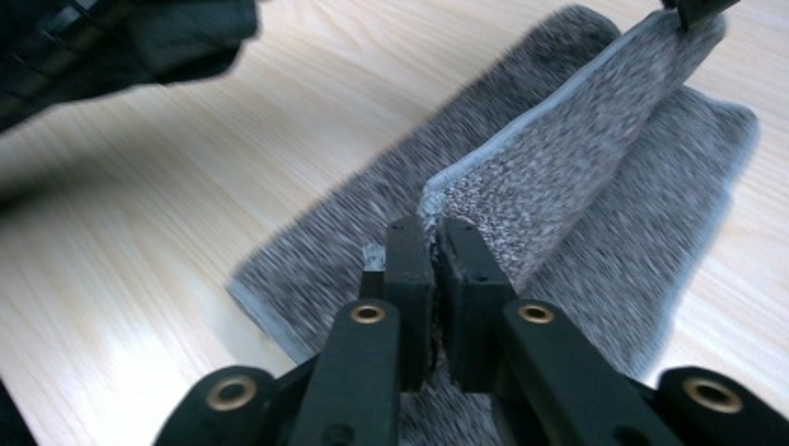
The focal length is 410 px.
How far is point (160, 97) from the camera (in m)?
0.240
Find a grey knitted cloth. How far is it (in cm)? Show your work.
Position in the image: (613, 196)
Edges: (439, 111), (643, 367)
Size in pixels = sqrt((643 - 439)^2 + (367 - 111)^2) = 327 px
True size: about 15.9 cm
Depth = focal length * true size / size in pixels = 410 * 15.9 / 327 = 19.9 cm
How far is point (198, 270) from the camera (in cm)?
17.4
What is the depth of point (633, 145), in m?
0.218
